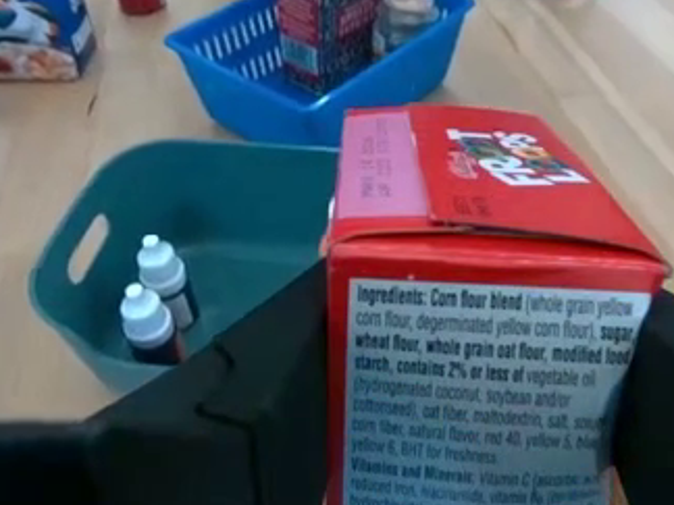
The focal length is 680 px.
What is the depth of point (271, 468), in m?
0.065
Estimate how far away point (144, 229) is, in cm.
30.3
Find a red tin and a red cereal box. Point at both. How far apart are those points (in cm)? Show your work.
Red tin: pixel (331, 1), depth ≈ 38.3 cm
Red cereal box: pixel (485, 281), depth ≈ 8.1 cm
Offset in the image plane ≈ 12.3 cm
Depth offset = 38.3 - 8.1 = 30.2 cm
Distance = √(offset in the image plane² + depth offset²) = √(12.3² + 30.2²) = 32.6 cm
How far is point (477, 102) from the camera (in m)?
0.430
